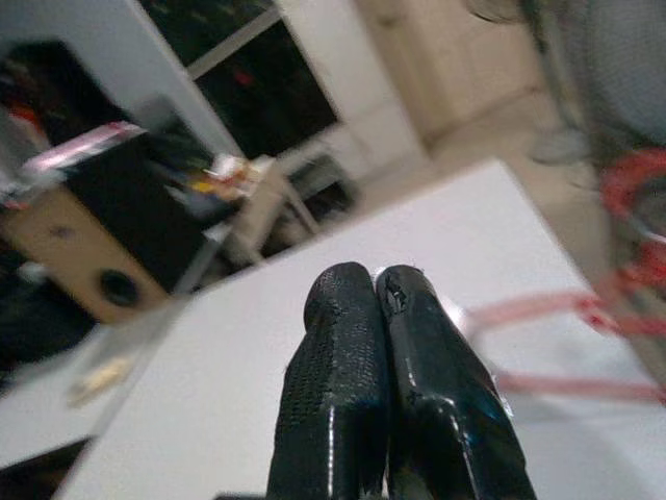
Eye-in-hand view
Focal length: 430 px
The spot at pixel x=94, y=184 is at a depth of 85.7 cm.
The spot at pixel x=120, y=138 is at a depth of 95.8 cm.
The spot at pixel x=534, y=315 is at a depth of 40.2 cm.
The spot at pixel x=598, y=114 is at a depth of 88.5 cm.
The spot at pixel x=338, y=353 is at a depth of 6.3 cm.
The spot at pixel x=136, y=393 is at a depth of 71.4 cm.
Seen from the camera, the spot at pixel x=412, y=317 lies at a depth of 7.1 cm.
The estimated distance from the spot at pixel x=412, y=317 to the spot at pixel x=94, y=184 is 94.8 cm.
